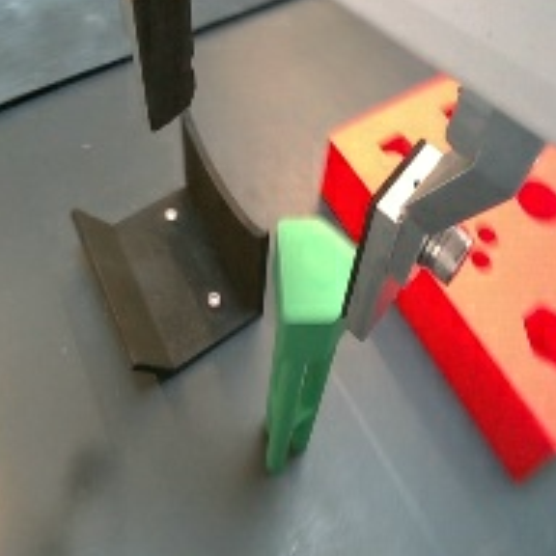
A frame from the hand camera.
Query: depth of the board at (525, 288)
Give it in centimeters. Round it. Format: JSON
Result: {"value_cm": 33}
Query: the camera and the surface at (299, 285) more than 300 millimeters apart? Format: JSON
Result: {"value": false}
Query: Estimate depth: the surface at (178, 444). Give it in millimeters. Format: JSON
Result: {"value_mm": 302}
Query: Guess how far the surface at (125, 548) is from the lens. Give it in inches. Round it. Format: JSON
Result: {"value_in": 11}
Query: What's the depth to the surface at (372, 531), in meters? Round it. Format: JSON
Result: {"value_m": 0.29}
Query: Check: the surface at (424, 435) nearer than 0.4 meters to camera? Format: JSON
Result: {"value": true}
